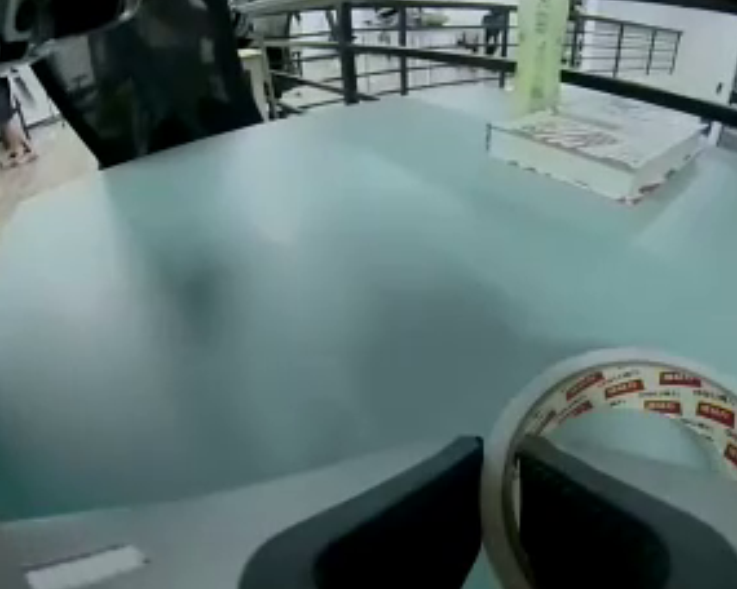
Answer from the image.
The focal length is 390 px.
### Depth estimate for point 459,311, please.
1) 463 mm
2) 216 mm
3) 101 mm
2

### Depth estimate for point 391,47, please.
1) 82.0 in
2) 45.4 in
2

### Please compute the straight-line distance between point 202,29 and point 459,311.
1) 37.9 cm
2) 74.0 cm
2

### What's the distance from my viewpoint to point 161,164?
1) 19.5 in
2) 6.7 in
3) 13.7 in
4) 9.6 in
1

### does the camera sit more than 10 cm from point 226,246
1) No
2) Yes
2

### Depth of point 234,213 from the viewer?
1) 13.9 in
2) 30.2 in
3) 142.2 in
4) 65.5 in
1

